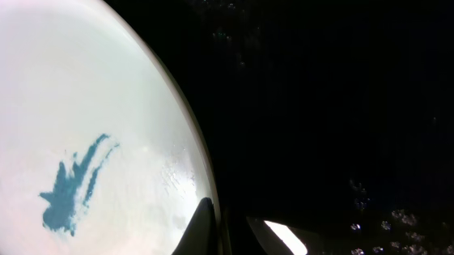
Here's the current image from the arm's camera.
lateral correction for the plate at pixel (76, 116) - Left
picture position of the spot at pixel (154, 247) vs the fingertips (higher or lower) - Lower
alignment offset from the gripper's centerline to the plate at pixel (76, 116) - Left by 0.06 m / up by 0.03 m
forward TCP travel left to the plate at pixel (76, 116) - 0.03 m
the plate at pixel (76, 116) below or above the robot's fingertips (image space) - Above
